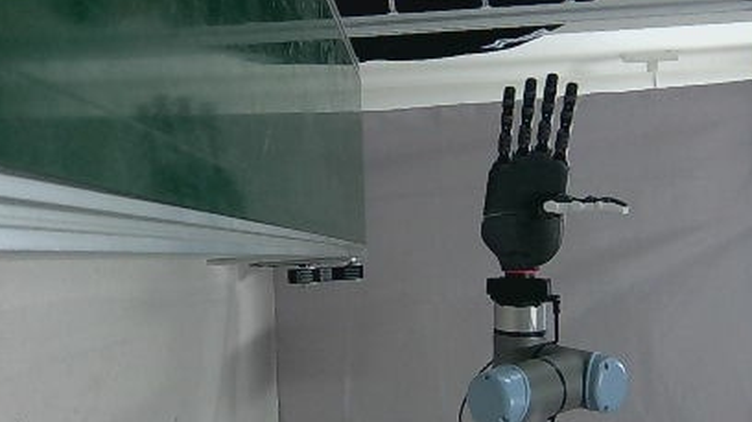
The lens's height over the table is 0.305 metres.
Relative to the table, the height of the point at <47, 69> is 0.208 metres.
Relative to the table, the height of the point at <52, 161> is 0.208 metres.
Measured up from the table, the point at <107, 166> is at 0.207 metres.
